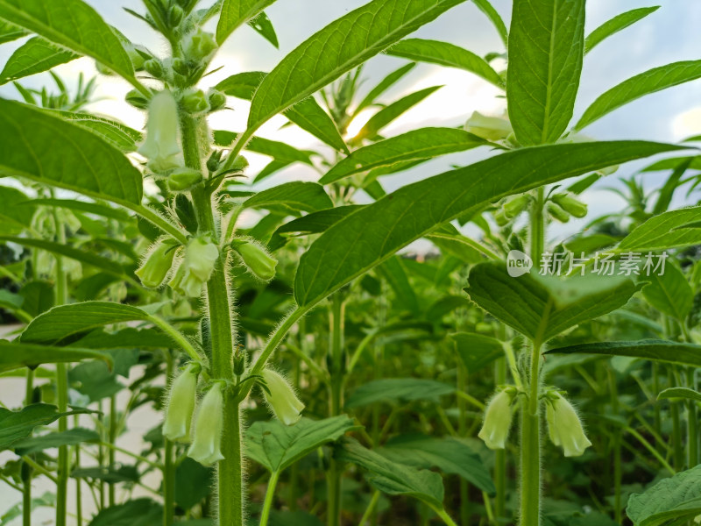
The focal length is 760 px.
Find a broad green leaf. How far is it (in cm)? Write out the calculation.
Pixel: (444, 207)
Edges: (297, 270), (678, 146)
Apparent size = √((678 - 297)² + (270 - 146)²) = 401 px
Actual size ≈ 12.3 cm
Depth = focal length × actual size / apparent size = 760 × 12.3 / 401 = 23.3 cm
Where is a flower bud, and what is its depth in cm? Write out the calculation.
Pixel: (162, 134)
Edges: (161, 172), (163, 90)
Apparent size = √((163 - 161)² + (172 - 90)²) = 82 px
Actual size ≈ 2.7 cm
Depth = focal length × actual size / apparent size = 760 × 2.7 / 82 = 25.0 cm
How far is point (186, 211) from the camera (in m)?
0.268
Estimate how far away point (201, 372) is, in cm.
28.2
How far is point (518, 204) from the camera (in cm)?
32.9
